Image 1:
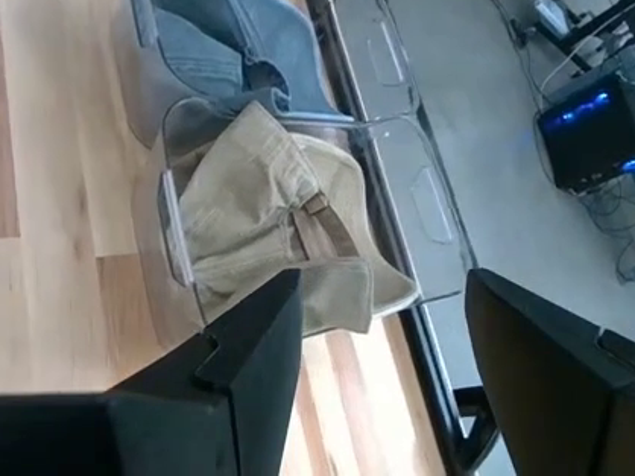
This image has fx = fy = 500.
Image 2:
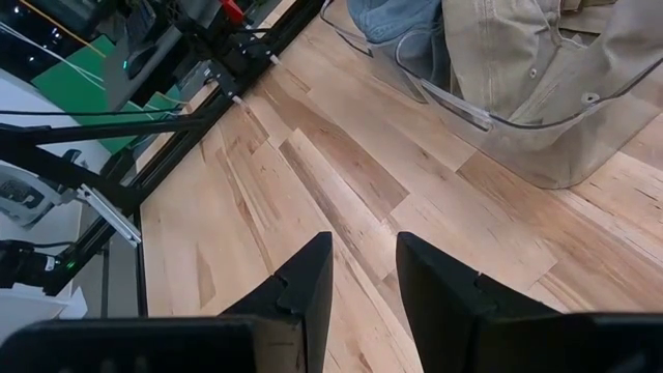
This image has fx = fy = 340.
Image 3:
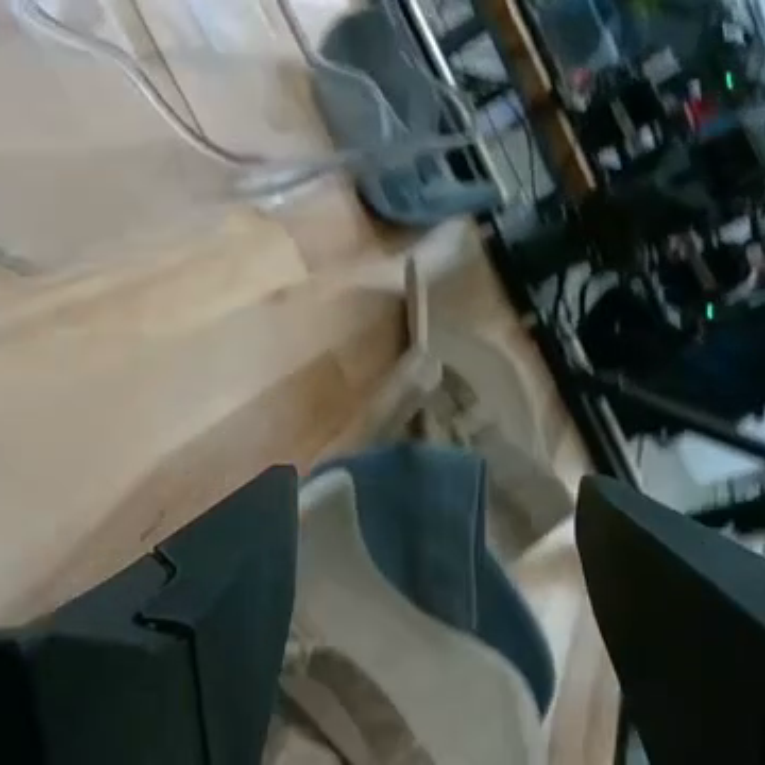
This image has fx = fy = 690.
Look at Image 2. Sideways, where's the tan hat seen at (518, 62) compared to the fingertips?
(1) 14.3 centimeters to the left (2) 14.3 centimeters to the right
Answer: 2
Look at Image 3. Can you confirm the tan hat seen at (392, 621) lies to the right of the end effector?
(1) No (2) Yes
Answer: 1
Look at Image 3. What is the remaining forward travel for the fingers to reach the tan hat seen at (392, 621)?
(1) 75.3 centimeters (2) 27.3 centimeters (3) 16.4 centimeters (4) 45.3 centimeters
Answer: 3
